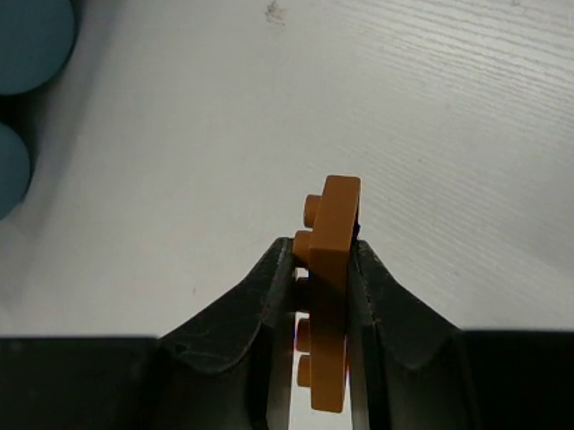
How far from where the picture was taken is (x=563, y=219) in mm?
214

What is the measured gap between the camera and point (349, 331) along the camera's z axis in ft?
0.42

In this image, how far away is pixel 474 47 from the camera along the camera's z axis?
0.24 metres

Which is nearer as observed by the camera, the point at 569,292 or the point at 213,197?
the point at 569,292

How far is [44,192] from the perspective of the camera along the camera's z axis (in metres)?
0.44

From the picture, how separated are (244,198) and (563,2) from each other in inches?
7.65

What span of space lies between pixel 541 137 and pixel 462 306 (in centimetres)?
8.3

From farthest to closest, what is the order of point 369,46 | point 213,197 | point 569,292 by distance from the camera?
point 213,197
point 369,46
point 569,292

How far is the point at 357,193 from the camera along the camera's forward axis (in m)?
0.14

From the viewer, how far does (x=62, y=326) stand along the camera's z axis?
41.5cm

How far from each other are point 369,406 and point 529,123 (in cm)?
19.2

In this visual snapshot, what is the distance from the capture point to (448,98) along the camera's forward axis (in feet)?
0.80

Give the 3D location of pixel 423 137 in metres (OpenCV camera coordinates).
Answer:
(0.066, -0.038, 0.251)

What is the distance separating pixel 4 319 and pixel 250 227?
0.905ft

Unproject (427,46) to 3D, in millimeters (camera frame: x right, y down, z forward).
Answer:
(69, -83, 251)

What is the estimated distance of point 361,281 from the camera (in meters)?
0.11

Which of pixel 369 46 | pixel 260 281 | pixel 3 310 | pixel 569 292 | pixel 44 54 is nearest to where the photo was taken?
pixel 260 281

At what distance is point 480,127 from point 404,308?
6.60 inches

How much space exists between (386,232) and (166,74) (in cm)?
19.4

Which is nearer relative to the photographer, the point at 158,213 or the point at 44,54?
the point at 158,213

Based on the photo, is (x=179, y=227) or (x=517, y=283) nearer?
(x=517, y=283)

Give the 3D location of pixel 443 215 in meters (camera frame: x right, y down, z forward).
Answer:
(0.073, 0.000, 0.245)

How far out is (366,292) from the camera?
0.10 m
